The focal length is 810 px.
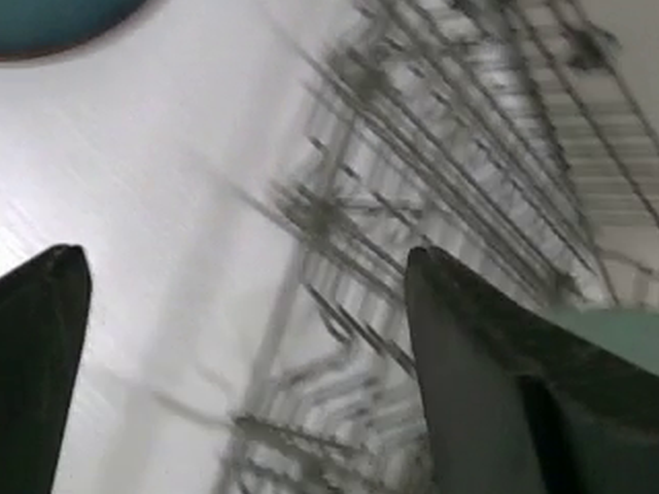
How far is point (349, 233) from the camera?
45.2 centimetres

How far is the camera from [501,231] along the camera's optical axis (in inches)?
23.28

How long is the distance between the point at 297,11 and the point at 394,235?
0.482 feet

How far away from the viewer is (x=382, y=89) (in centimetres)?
47.0

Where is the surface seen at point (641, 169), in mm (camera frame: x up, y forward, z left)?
(61, 641, -243)

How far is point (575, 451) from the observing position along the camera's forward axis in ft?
0.23

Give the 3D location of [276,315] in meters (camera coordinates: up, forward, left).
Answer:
(-0.034, 0.413, 0.027)

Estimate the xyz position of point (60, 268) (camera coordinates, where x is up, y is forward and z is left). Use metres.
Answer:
(-0.004, 0.131, 0.044)

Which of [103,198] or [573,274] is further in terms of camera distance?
[573,274]

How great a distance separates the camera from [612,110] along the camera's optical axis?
0.60m

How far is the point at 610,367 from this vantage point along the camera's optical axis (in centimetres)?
9.2

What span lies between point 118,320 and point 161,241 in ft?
0.13

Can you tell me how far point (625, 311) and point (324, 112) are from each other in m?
0.24

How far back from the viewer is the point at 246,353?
1.304 ft

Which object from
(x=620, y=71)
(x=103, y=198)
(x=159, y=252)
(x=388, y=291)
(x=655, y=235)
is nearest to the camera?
(x=103, y=198)

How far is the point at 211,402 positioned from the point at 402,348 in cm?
15.4

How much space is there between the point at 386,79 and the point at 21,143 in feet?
0.78

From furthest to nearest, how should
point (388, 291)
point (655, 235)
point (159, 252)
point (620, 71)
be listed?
point (655, 235) → point (620, 71) → point (388, 291) → point (159, 252)

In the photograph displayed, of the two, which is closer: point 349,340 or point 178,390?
point 178,390

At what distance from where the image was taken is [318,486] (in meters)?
0.44

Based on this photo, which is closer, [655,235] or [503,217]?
[503,217]

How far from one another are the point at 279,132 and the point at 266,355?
112 millimetres

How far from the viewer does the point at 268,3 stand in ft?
1.30
